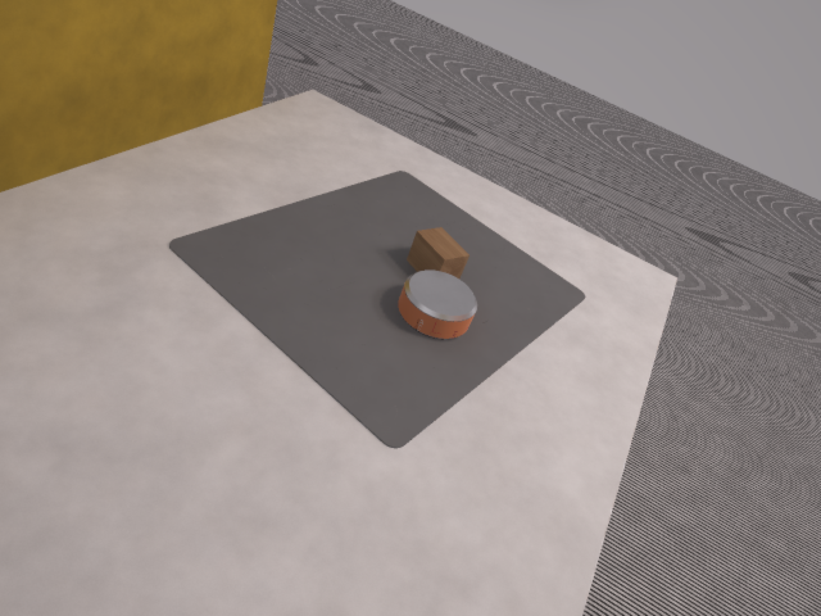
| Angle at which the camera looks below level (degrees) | 38° |
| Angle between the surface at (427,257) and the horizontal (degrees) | 90° |
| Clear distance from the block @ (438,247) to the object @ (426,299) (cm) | 0.6 cm |
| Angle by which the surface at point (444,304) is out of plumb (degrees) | 90° |
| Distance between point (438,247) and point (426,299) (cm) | 9.4 cm |
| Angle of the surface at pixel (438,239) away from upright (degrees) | 90° |
